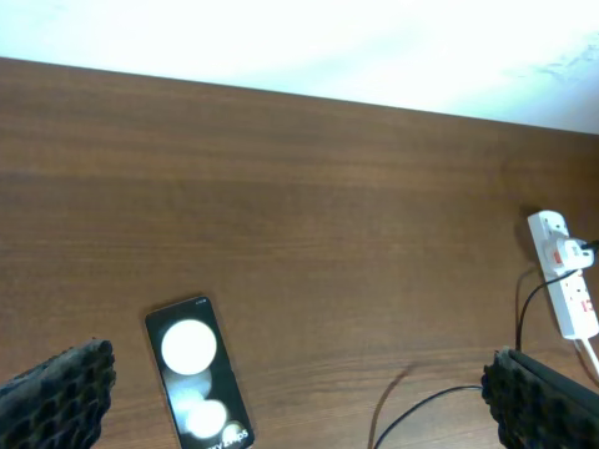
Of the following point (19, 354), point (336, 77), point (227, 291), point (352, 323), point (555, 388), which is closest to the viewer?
point (555, 388)

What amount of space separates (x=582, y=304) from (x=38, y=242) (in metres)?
0.756

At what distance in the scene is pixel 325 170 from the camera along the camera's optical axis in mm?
584

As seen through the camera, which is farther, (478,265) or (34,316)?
(478,265)

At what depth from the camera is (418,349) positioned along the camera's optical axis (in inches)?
20.89

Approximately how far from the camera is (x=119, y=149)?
49.3 centimetres

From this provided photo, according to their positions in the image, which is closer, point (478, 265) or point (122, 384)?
point (122, 384)

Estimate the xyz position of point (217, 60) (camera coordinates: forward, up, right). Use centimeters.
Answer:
(53.2, 21.5, -10.7)

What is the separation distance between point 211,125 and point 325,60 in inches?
7.04

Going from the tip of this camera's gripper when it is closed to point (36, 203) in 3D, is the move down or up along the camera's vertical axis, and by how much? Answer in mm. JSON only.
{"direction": "up", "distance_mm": 56}

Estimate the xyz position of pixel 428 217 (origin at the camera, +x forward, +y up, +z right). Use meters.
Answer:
(0.617, 0.011, 0.198)

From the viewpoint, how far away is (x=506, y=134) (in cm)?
75.5

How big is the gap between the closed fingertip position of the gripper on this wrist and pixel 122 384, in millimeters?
380

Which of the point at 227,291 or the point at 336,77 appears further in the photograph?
the point at 336,77

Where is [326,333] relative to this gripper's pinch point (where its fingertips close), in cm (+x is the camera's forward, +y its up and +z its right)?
(40.1, -10.0, 3.2)

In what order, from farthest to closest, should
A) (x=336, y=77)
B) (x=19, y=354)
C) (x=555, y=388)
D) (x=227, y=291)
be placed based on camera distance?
1. (x=336, y=77)
2. (x=227, y=291)
3. (x=19, y=354)
4. (x=555, y=388)

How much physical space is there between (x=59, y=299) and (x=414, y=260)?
443 mm

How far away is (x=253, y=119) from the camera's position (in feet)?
1.882

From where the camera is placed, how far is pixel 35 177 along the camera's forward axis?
44.9 centimetres

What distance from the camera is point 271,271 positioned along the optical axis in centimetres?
50.2

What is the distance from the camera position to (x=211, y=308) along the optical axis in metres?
0.455

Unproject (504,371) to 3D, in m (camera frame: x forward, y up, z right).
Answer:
(0.093, -0.034, 0.048)

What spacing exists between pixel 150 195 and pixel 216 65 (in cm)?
19.6

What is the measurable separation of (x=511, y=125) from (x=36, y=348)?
2.700 feet

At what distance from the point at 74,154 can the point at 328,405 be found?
414 millimetres

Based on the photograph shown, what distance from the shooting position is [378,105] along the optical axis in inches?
26.26

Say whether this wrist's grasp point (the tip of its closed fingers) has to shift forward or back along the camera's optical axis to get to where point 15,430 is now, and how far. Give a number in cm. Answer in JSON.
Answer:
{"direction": "back", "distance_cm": 2.8}
